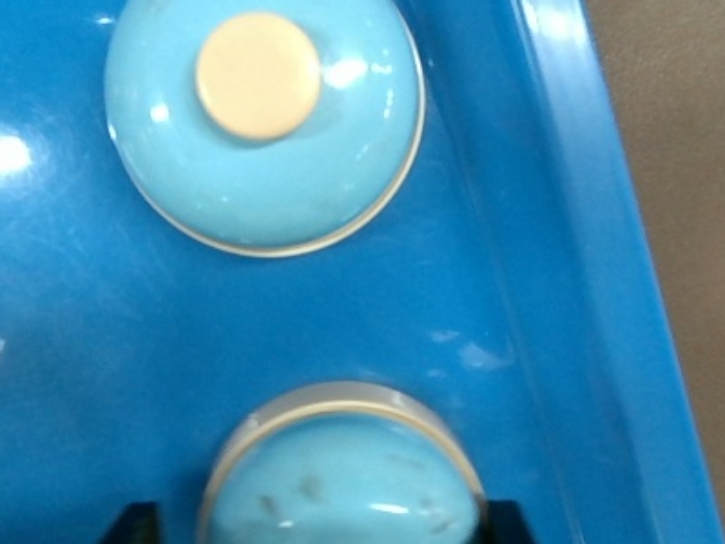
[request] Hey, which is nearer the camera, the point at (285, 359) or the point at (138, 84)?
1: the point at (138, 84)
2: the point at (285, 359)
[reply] 1
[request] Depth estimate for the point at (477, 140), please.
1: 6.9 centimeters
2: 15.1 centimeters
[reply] 2
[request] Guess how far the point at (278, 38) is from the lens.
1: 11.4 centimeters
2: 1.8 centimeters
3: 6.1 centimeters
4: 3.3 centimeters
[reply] 1
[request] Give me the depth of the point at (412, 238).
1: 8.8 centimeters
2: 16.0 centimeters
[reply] 2
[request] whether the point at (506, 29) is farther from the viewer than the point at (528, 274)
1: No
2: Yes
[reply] 1
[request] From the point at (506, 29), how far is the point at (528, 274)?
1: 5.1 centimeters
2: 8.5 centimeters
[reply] 1
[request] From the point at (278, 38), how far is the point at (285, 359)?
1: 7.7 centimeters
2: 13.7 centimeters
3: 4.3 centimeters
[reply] 1
